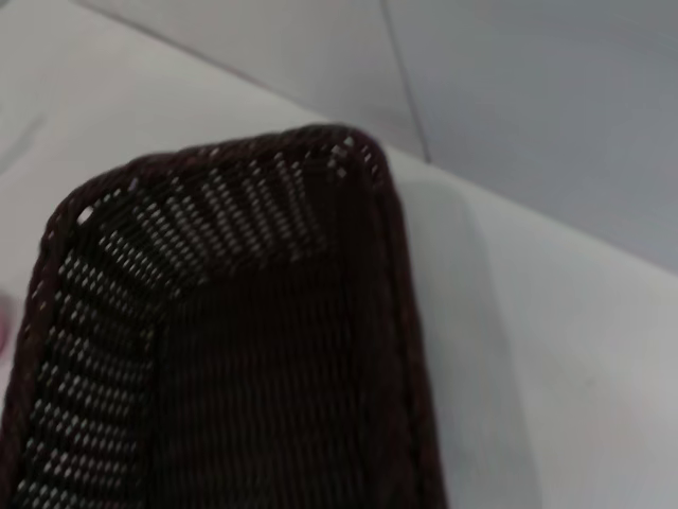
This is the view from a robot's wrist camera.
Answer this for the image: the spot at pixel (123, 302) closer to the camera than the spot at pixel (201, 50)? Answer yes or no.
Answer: Yes.
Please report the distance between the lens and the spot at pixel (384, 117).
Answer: 0.451 meters.
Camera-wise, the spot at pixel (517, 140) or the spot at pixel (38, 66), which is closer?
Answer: The spot at pixel (517, 140).
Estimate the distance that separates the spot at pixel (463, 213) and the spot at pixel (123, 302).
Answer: 0.232 meters.
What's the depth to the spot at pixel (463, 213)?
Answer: 0.428 meters.
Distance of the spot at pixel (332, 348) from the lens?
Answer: 0.397 meters.
